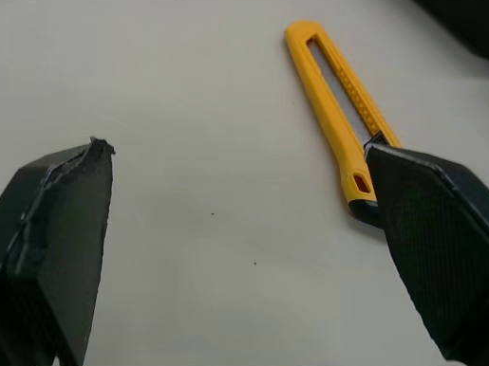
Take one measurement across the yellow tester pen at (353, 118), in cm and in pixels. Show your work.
Physical size ≈ 3.3 cm
Endpoints: (323, 130), (378, 109)
Apparent size = sqrt((378 - 323)^2 + (130 - 109)^2) = 59 px
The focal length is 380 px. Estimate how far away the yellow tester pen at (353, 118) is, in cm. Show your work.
Distance = focal length * physical size / apparent size = 380 * 3.3 / 59 = 21.3 cm
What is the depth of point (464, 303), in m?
0.06
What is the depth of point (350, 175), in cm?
18.1
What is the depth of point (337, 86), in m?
0.23
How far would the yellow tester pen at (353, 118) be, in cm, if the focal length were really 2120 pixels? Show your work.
Distance = focal length * physical size / apparent size = 2120 * 3.3 / 59 = 118.6 cm
